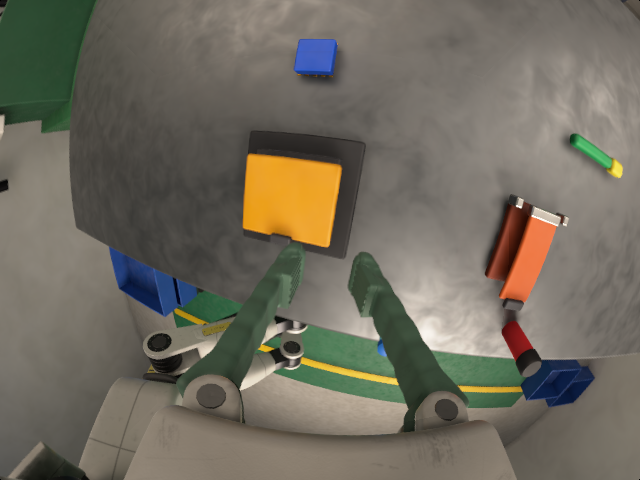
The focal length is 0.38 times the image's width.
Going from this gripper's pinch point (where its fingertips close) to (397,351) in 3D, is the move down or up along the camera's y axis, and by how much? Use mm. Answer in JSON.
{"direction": "down", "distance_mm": 32}

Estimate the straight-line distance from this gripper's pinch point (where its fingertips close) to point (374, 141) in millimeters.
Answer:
190

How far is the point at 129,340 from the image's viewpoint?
2.050 metres

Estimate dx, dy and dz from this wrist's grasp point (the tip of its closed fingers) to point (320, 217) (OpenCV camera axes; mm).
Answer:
(-5, -47, 105)

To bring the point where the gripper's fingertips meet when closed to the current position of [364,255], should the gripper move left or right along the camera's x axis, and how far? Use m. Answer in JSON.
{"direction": "right", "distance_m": 0.025}

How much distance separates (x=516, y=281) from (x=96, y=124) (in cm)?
94.8

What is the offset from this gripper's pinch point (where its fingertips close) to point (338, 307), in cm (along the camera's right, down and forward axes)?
(2.4, 8.7, 19.7)

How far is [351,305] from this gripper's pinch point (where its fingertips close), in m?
0.212

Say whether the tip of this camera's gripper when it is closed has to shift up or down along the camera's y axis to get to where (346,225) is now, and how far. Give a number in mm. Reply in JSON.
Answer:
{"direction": "up", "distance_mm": 40}

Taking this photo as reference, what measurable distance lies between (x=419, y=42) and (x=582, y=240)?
40.4 cm

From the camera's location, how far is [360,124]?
0.278 metres

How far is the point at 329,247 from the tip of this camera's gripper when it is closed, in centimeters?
15.5

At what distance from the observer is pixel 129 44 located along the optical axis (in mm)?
296

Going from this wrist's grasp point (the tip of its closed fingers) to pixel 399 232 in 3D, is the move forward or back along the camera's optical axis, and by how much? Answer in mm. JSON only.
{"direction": "forward", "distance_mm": 136}

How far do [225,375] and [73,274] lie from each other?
8.251 feet

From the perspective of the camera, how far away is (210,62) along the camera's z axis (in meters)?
0.287

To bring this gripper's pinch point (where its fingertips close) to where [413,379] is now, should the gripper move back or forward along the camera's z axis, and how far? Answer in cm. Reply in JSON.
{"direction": "back", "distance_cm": 9.2}

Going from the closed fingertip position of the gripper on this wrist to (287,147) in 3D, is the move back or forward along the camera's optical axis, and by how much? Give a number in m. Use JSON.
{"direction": "forward", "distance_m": 0.122}

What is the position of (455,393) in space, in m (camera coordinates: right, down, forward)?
(0.051, 0.058, 0.068)

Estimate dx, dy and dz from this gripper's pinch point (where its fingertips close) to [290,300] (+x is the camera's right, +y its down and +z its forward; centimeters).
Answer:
(-2.4, 1.7, -3.0)
